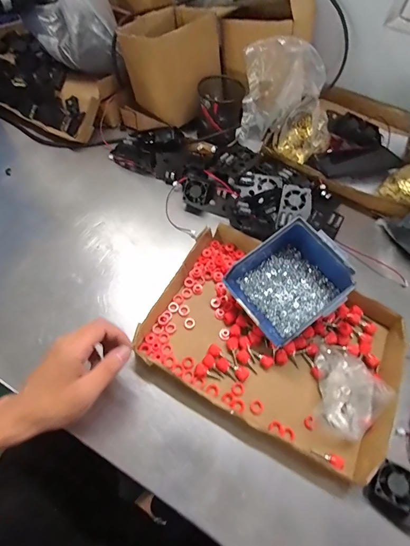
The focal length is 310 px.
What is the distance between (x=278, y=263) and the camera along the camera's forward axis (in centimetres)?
47.1

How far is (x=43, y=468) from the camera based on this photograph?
51.0 cm

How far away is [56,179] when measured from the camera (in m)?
0.58

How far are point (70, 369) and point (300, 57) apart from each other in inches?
23.71

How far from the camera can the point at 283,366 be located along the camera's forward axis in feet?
1.40

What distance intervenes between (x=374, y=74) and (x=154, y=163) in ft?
1.71

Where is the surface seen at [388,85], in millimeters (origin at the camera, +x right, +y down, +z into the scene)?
(394, -403, 672)

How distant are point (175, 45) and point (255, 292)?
1.411ft

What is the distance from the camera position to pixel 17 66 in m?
0.62

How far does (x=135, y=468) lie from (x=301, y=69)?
0.67 metres

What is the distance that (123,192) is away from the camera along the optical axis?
572 mm

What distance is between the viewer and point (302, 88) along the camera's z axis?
0.57 m

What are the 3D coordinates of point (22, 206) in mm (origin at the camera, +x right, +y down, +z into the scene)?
(-319, -117, 548)

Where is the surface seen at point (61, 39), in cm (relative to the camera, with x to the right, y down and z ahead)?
(-27.0, -43.8, 58.6)

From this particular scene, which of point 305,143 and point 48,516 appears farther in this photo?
point 305,143

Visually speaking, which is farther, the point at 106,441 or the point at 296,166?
the point at 296,166

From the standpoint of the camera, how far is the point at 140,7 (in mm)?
591

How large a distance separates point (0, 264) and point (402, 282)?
25.38 inches

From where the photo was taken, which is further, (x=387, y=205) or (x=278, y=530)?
(x=387, y=205)

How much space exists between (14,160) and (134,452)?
0.57 metres

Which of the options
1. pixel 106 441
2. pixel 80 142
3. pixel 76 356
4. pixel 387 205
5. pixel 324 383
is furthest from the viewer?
pixel 80 142

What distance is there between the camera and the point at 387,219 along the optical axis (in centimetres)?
56.2

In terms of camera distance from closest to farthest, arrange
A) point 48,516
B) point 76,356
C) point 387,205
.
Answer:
point 76,356, point 48,516, point 387,205
